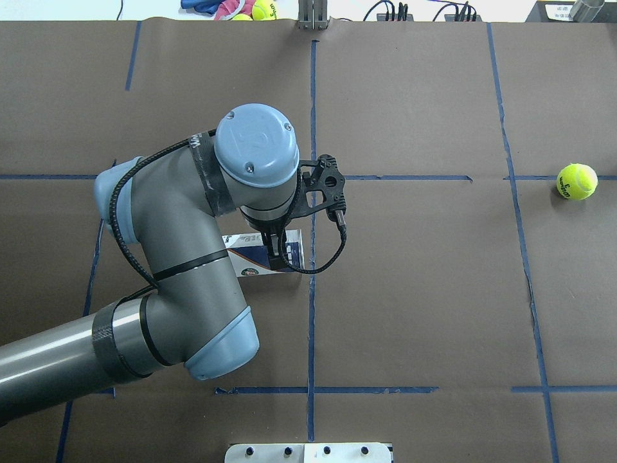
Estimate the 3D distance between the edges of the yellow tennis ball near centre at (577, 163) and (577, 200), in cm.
6.9
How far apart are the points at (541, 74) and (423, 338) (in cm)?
64.2
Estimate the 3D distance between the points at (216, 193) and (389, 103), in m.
0.635
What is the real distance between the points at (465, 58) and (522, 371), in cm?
66.9
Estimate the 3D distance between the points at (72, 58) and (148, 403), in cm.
75.8
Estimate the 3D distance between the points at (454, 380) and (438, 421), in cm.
7.3
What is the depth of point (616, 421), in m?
0.743
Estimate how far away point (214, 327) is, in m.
0.415
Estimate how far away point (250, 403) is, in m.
0.745
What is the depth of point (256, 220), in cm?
55.7
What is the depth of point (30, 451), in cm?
71.3
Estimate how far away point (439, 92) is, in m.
0.974
